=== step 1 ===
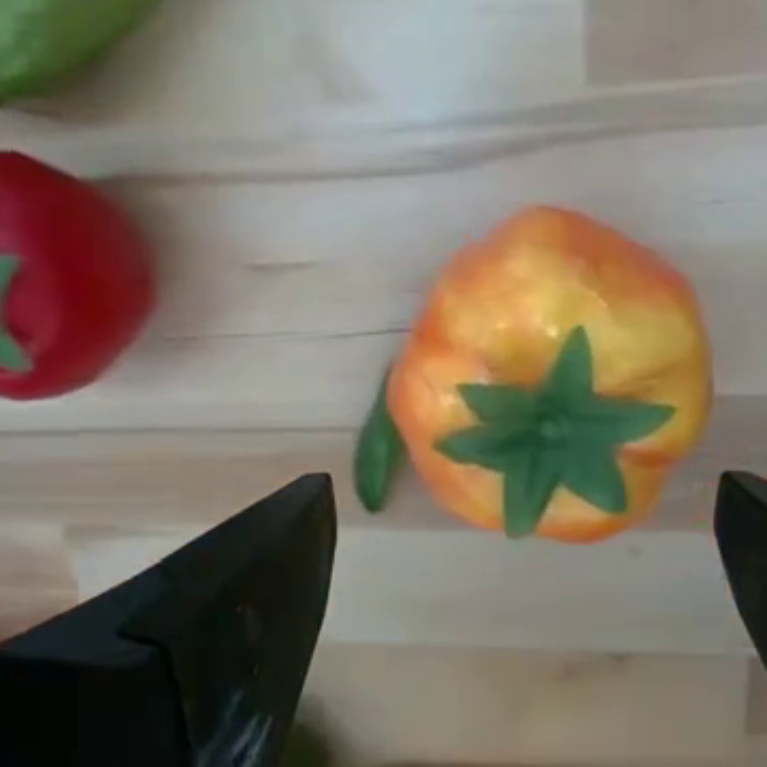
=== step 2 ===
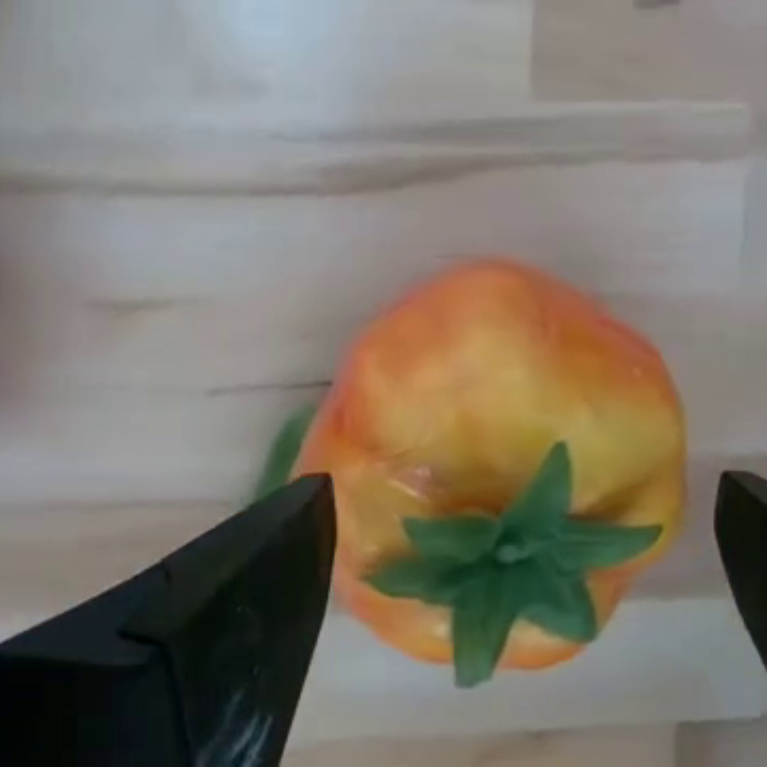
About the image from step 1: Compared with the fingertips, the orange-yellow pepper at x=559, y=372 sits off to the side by 0.009 metres to the right.
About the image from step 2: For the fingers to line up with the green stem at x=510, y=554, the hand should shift 0.003 metres to the left.
